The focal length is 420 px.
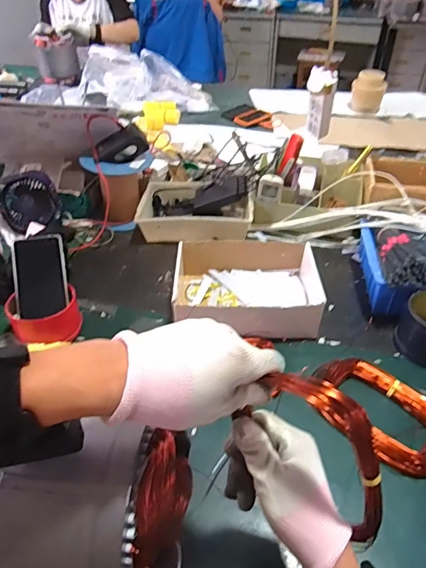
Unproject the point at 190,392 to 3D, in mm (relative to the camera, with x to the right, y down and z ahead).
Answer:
(-15, 74, 289)

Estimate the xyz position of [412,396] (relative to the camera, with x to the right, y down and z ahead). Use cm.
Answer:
(27.9, 15.7, 57.8)

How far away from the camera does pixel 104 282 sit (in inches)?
32.17

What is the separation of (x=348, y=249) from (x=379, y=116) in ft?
2.790

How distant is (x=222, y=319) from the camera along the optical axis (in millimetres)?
664

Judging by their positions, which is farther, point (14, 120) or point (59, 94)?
point (59, 94)

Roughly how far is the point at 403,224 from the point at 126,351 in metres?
0.637

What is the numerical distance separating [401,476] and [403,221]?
447 millimetres

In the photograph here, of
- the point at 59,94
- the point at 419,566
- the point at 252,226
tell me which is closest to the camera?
the point at 419,566

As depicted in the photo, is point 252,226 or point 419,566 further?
point 252,226

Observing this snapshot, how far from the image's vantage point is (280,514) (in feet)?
1.083

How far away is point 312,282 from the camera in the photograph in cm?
76.3

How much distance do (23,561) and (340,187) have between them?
850mm

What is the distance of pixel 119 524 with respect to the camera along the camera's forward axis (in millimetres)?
314

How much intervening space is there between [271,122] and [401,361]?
1.005 m

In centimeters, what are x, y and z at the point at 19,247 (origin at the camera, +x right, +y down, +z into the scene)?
(-31.3, -6.0, 68.8)

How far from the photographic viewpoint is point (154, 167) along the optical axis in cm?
98.2

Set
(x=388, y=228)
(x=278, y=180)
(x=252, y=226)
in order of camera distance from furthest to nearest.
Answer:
1. (x=252, y=226)
2. (x=278, y=180)
3. (x=388, y=228)

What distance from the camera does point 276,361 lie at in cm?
32.3

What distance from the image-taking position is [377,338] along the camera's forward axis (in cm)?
69.5

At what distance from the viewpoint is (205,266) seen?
80.5 centimetres

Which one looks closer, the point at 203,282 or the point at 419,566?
the point at 419,566

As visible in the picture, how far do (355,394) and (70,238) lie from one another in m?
0.647
